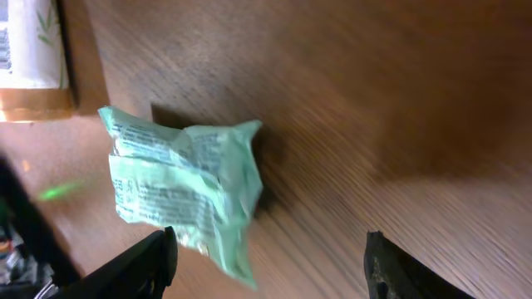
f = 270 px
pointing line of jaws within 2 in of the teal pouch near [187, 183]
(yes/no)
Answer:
Yes.
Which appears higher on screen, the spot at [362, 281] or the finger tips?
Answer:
In the photo, the finger tips appear higher than the spot at [362, 281].
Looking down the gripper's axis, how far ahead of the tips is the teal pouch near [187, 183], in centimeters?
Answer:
Along the gripper's pointing direction, the teal pouch near [187, 183] lies ahead of the fingertips by 4.2 cm.
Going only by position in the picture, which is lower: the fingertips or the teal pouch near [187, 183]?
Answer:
The fingertips are lower in the picture.
